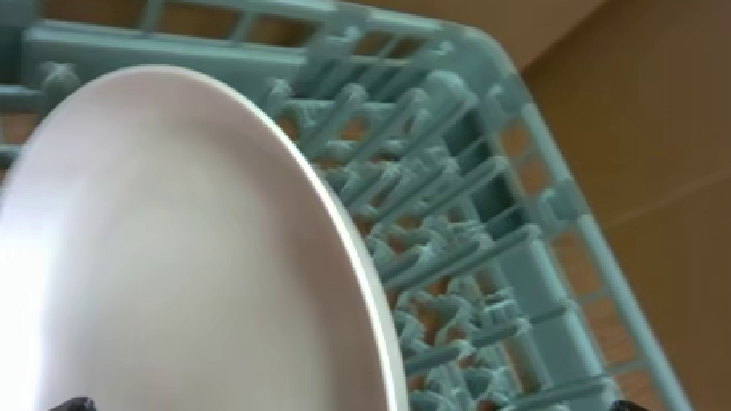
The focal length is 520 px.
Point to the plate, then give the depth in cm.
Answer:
(179, 320), 15.4 cm

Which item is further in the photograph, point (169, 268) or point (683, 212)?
point (683, 212)

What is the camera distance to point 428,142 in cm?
41.8

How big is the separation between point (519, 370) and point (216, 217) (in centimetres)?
28.7

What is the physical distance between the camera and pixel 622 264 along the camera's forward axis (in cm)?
51.6

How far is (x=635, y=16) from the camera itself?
0.488 metres

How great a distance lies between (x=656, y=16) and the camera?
477 millimetres

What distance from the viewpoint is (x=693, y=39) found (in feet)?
1.509

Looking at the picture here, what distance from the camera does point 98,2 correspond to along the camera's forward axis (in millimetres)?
252

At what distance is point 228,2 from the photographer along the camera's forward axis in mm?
280

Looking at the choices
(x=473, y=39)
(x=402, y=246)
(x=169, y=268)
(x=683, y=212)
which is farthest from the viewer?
(x=683, y=212)

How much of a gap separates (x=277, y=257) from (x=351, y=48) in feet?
0.831

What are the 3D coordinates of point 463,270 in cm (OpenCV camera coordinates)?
(7.2, 4.8, 38.4)

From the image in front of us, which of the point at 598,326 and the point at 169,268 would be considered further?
the point at 598,326

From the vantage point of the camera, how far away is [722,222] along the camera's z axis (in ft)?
1.491

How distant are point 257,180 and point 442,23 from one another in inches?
11.81

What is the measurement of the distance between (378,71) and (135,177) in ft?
0.859

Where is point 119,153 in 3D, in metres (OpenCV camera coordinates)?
(-0.074, -0.016, 0.154)
